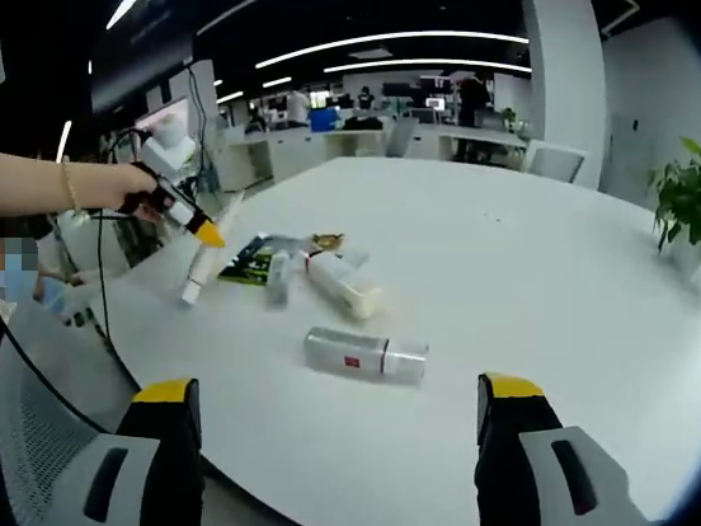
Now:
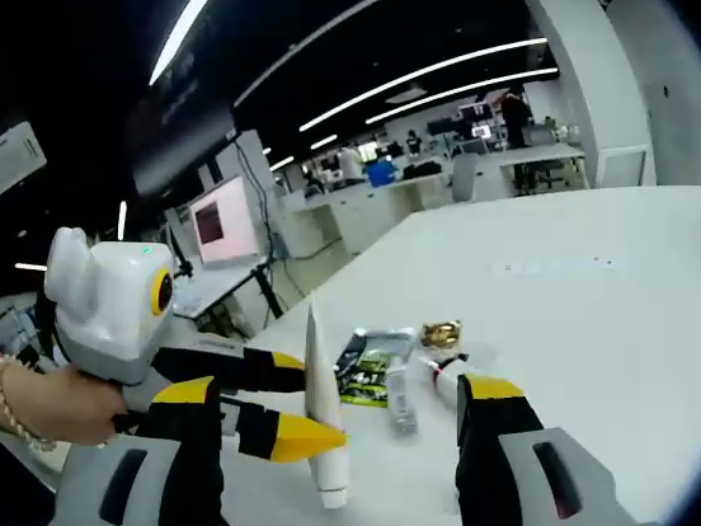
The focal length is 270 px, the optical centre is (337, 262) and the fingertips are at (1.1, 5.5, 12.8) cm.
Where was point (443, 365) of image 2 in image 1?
[313, 254]
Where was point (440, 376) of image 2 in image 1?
[310, 263]
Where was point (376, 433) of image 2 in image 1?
[253, 302]
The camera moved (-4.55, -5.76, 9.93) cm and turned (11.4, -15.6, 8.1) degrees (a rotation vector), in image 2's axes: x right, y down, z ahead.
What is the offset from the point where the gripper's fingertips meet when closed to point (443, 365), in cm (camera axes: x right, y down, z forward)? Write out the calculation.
Same point in image 1: (313, 254)
Lens distortion: too large to triangulate
Estimated depth ≈ 27.5 cm
Right of the camera ≈ 12.2 cm
Down from the camera ≈ 11.7 cm
From the fingertips = (right, down, depth) - fingertips = (12.2, 11.7, 27.5) - (1.1, 5.5, 12.8) = (11.1, 6.2, 14.7) cm
Is that point where the fingertips would close? no
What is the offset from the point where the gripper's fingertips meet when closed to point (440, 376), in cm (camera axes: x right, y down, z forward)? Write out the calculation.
Same point in image 1: (310, 263)
Lens distortion: too large to triangulate
Estimated depth ≈ 26.5 cm
Right of the camera ≈ 11.4 cm
Down from the camera ≈ 12.7 cm
From the fingertips = (right, down, depth) - fingertips = (11.4, 12.7, 26.5) - (1.1, 5.5, 12.8) = (10.3, 7.2, 13.7) cm
Is that point where the fingertips would close? no
